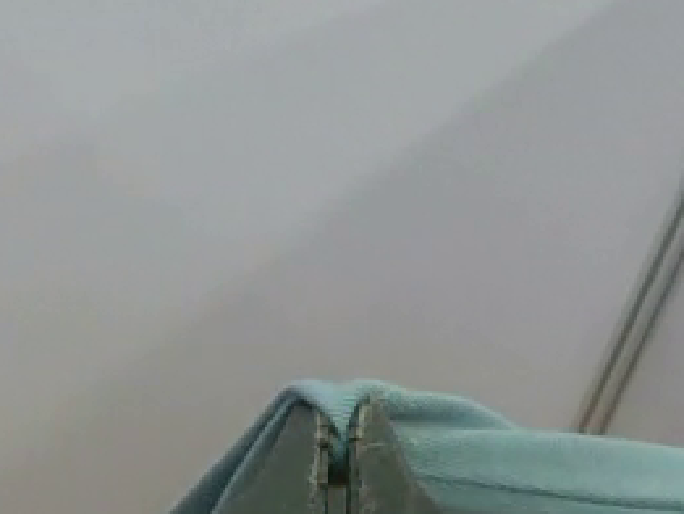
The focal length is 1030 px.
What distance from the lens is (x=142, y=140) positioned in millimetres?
744

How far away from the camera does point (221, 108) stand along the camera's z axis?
2.518ft

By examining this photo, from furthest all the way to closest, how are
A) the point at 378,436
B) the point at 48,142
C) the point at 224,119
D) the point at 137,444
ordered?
the point at 137,444 → the point at 224,119 → the point at 48,142 → the point at 378,436

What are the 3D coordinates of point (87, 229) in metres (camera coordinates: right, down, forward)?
(-0.186, -0.020, 0.750)

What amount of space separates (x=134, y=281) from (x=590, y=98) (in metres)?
0.45

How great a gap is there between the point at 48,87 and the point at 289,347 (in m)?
0.32

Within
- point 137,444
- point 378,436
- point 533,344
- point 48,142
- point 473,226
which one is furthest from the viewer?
point 533,344

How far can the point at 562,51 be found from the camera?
2.990 ft

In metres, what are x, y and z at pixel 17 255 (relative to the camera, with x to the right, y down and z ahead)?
(-0.232, -0.001, 0.729)

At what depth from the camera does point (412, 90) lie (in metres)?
0.85

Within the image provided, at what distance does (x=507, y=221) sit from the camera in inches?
38.02

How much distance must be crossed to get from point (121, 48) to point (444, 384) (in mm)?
484

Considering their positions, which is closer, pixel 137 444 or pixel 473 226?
pixel 137 444

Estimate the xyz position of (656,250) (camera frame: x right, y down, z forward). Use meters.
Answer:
(0.335, -0.007, 1.090)

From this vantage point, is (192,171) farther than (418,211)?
No

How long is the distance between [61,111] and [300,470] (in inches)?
24.84

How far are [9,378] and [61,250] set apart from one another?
0.11 meters

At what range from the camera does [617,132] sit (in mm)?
985

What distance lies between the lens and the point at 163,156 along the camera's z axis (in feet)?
2.49

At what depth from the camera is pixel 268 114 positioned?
0.79 m

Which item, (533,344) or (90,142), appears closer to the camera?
(90,142)

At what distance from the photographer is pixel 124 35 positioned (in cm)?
70.6

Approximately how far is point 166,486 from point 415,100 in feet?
1.30
